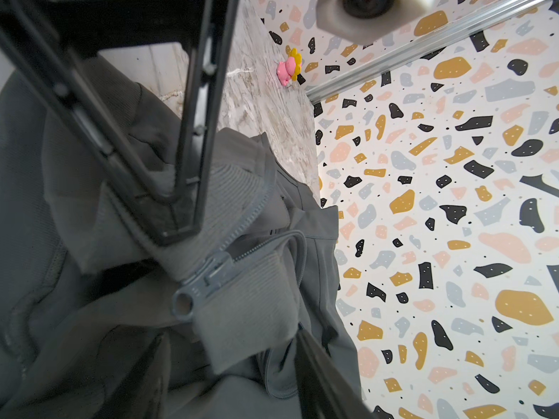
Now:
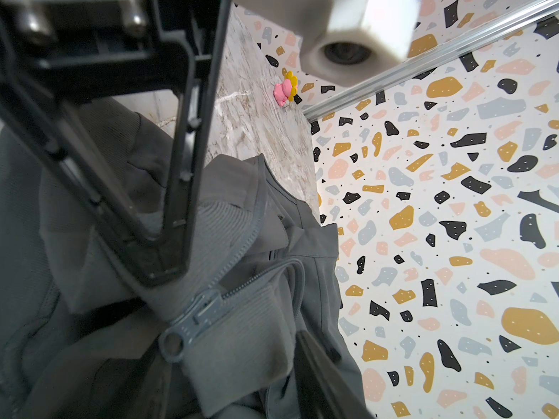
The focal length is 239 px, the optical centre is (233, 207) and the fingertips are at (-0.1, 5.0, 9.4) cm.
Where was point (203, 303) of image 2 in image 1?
[214, 266]
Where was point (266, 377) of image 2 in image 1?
[273, 337]
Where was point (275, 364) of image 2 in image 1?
[282, 326]
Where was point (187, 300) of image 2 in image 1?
[199, 261]
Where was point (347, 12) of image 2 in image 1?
out of view
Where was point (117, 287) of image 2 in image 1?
[129, 246]
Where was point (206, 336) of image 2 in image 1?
[216, 297]
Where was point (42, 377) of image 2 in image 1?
[50, 339]
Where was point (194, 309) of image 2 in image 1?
[205, 271]
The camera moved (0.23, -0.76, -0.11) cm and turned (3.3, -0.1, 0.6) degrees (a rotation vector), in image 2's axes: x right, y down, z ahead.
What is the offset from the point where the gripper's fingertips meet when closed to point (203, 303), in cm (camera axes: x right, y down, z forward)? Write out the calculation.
Same point in image 1: (214, 266)
Lens distortion: small
With the camera's turn undone = (214, 266) rotated by (-3.3, 0.1, -0.6) degrees = (215, 281)
Parallax in y = 281 - 303 = -22 px
Pixels from centre = 281 - 207 = 74 px
Depth = (focal length · move down - pixels from centre · move ahead) / parallax = (239 · (-0.76) - 74 · (-0.11)) / (-22) = (-181.64 - (-8.14)) / (-22) = -173.5 / (-22) = 7.9 cm
Right of the camera ≈ -1.0 cm
Down from the camera ≈ 3.0 cm
Offset = (right, down, depth) - fingertips = (-1.0, 3.0, 7.9) - (-0.1, 5.0, 9.4) = (-0.9, -2.0, -1.5) cm
Between the fingers? no
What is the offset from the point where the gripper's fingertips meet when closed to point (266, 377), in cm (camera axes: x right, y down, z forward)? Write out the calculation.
Same point in image 1: (273, 337)
Lens distortion: small, but non-square pixels can throw off triangulation
Depth ≈ 10.0 cm
Right of the camera ≈ 1.4 cm
Down from the camera ≈ 6.6 cm
Offset = (right, down, depth) - fingertips = (1.4, 6.6, 10.0) - (-0.1, 5.0, 9.4) = (1.5, 1.6, 0.6) cm
Between the fingers? maybe
